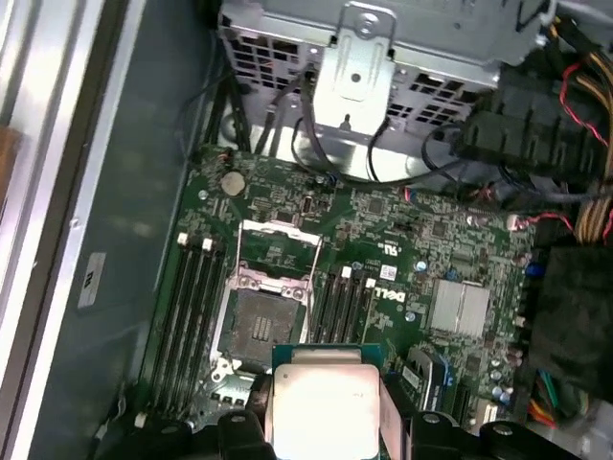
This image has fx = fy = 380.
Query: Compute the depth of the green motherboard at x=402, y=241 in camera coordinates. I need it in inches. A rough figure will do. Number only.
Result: 13
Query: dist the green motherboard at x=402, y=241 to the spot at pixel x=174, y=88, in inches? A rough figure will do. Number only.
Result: 8
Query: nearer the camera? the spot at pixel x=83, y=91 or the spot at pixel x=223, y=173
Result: spot at pixel x=83, y=91
